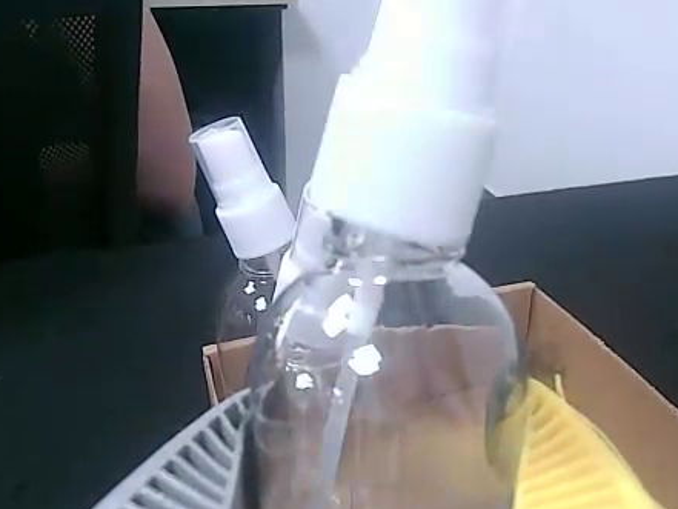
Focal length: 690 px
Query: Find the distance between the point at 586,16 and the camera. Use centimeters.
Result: 101.3
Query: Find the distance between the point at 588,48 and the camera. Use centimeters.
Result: 102.1
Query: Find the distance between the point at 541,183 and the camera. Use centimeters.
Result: 118.9
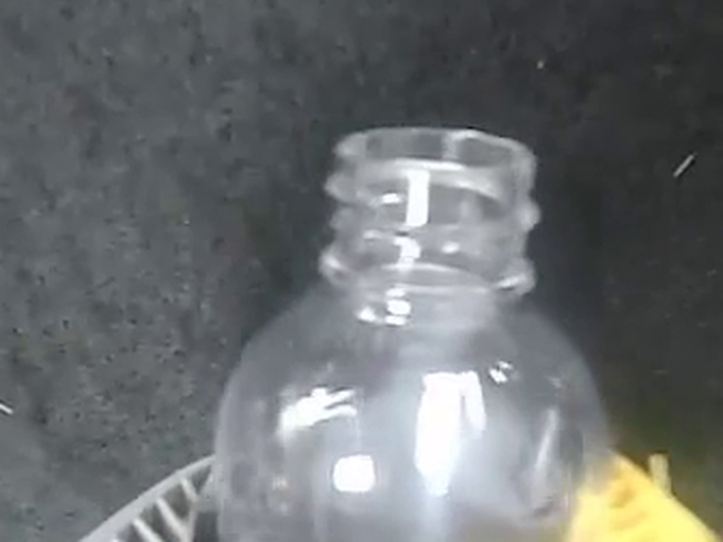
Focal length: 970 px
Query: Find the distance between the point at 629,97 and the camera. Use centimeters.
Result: 11.5
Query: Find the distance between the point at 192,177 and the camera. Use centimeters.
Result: 12.6
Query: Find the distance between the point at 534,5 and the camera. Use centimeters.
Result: 11.4
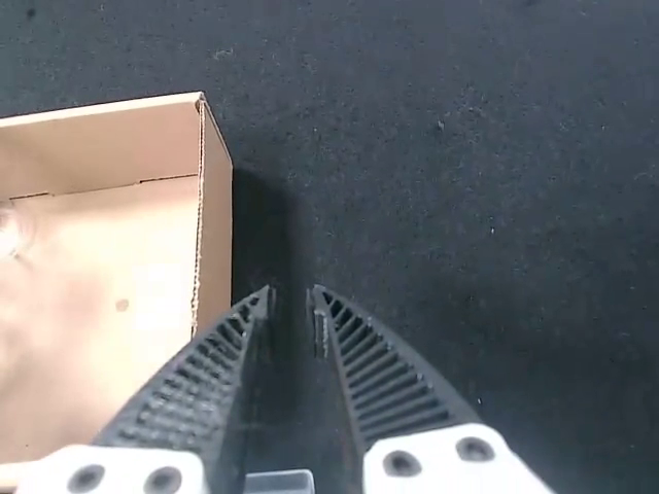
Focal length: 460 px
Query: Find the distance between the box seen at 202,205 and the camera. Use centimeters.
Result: 17.6
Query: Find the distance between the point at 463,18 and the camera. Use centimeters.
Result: 28.3
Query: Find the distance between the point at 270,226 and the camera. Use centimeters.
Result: 22.5
